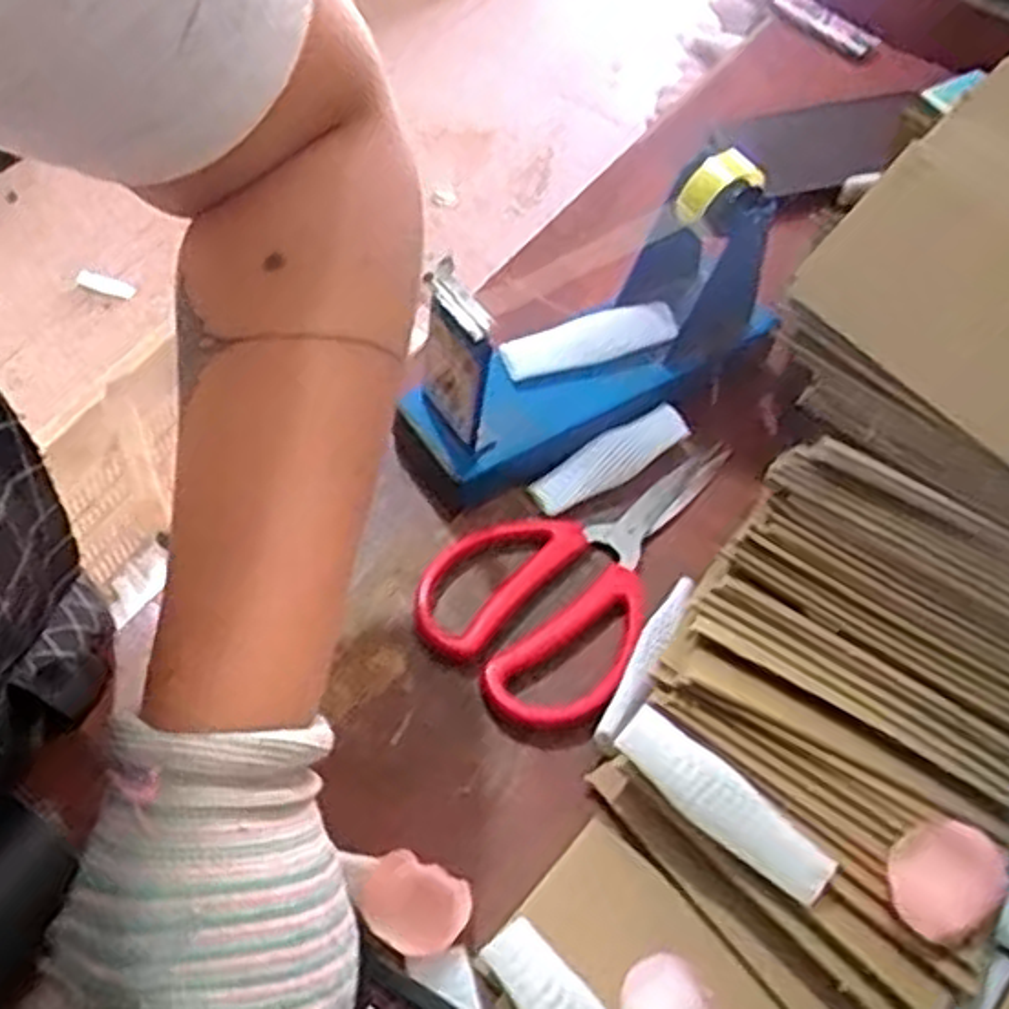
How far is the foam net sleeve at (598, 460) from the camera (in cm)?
52.3
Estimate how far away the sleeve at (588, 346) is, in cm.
53.4
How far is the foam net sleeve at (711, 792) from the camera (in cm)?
40.0
